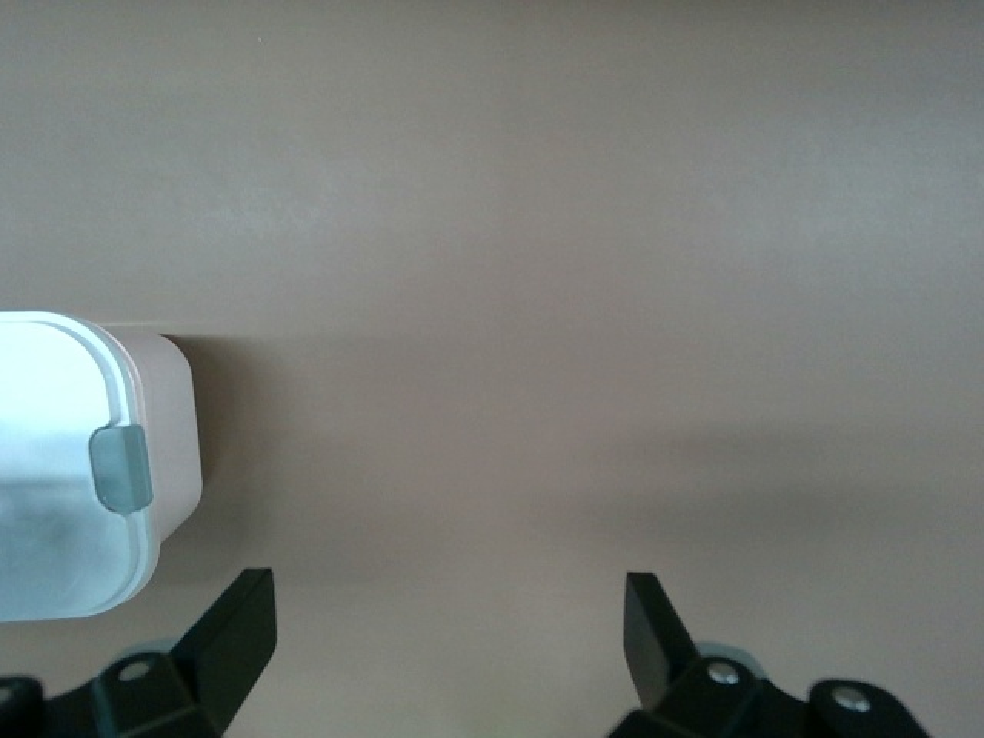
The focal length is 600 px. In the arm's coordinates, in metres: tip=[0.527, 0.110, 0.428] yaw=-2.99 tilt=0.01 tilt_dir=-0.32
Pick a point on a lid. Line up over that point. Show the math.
Lid: at (77, 523)
Spot straight below the gripper: (486, 384)
Gap right in the image: about -0.309 m
Gap up in the image: about -0.084 m
Image right, in the arm's axes = (cos(yaw), sin(yaw)) = (cos(-2.99), sin(-2.99)) = (-0.989, -0.151)
Image up, in the arm's axes = (-sin(yaw), cos(yaw)) = (0.151, -0.989)
Move = gap right * image right + gap up * image up = -0.309 * (-0.989, -0.151) + (-0.084) * (0.151, -0.989) = (0.293, 0.130) m
Target = tip + move = (0.527, 0.110) + (0.293, 0.130) = (0.820, 0.240) m
Length of the move = sqrt(0.293^2 + 0.130^2) = 0.321 m
Lined up to begin with (within 0.02 m)? 0.321 >= 0.02, so no
